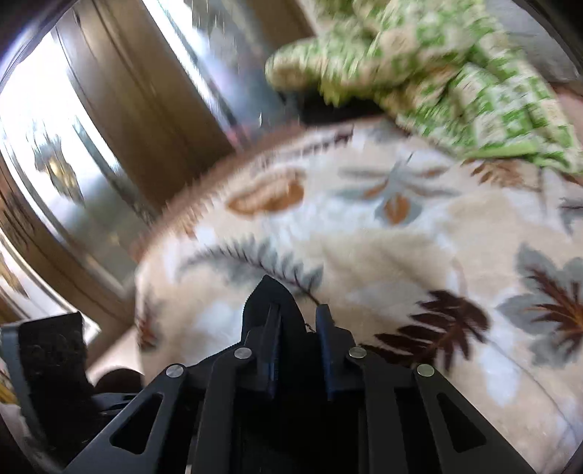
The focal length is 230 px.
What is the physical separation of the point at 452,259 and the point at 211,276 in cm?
25.6

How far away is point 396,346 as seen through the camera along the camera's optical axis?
0.431 feet

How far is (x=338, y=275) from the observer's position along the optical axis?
0.191 meters

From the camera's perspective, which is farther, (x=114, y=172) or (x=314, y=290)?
(x=114, y=172)

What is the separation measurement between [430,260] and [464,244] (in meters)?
0.042

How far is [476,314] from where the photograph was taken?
0.382 feet

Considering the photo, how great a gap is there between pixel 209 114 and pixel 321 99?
52.3 centimetres

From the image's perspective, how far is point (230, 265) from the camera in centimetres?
25.8

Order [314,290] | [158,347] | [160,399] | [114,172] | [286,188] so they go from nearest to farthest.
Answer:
1. [160,399]
2. [314,290]
3. [158,347]
4. [286,188]
5. [114,172]

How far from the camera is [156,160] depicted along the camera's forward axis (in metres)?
0.732

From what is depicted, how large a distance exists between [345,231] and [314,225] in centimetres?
4.2

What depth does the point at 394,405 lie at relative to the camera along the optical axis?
48mm

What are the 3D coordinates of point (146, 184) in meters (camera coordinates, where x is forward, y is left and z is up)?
(0.753, 0.576, 0.218)

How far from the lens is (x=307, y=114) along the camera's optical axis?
48.9cm

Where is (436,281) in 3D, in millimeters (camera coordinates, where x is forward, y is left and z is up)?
(149, -113, -33)

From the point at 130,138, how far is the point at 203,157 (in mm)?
322

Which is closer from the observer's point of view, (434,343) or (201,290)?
(434,343)

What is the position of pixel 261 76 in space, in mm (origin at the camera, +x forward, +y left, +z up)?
(782, 133, 685)

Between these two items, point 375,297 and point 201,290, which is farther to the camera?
point 201,290

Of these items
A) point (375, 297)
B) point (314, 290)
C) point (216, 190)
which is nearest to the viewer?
point (375, 297)

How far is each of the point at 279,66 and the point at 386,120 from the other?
0.253 m

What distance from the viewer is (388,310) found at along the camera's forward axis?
152 millimetres

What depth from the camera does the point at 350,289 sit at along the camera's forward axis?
0.178 m
